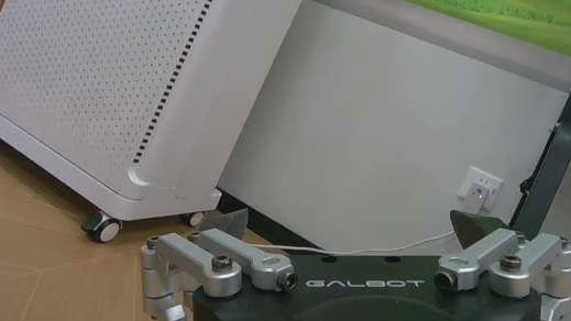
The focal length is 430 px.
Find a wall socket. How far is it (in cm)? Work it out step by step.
Pixel: (480, 188)
Edges: (461, 184), (495, 200)
Apparent size = √((495 − 461)² + (200 − 184)²) = 38 px
Physical size ≈ 8.7 cm
Distance = focal length × physical size / apparent size = 430 × 8.7 / 38 = 98.4 cm
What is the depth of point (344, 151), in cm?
119.0
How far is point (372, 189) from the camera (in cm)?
115.4
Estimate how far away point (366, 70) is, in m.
1.198
